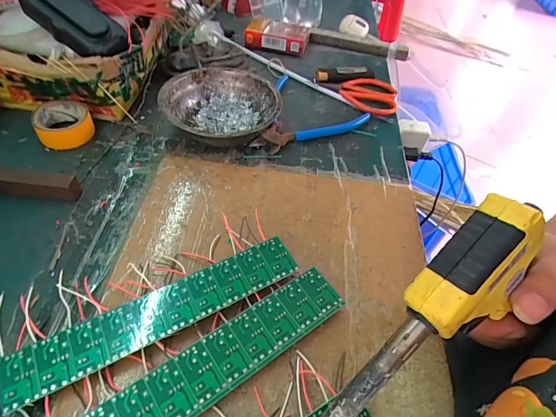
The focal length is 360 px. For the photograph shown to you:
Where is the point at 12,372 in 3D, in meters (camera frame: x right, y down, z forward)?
(-0.164, 0.101, 0.225)

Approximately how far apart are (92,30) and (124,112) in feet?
0.271

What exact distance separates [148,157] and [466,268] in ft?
1.020

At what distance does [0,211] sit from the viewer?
0.323 meters

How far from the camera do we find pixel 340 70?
50.7cm

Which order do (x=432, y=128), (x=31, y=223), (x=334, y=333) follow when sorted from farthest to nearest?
(x=432, y=128) > (x=31, y=223) > (x=334, y=333)

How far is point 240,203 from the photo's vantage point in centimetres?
34.6

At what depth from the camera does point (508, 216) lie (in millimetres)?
188

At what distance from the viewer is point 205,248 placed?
308 millimetres

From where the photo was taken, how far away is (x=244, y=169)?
1.242ft

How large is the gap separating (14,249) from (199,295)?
0.166 metres

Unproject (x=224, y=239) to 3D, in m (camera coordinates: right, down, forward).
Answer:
(-0.047, 0.027, 0.317)

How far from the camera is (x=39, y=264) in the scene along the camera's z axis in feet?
0.957

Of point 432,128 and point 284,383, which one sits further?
point 432,128

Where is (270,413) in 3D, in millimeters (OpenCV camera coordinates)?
(-5, 132, 235)

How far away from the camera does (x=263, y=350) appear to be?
248mm

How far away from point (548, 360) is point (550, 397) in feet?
0.064

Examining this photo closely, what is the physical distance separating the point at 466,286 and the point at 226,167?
0.259 m

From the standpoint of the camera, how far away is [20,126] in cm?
39.4

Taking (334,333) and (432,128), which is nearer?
(334,333)

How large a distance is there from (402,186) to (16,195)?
1.220 feet

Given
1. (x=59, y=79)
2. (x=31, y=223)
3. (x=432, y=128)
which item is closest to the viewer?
(x=31, y=223)

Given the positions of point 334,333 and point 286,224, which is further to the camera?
point 286,224
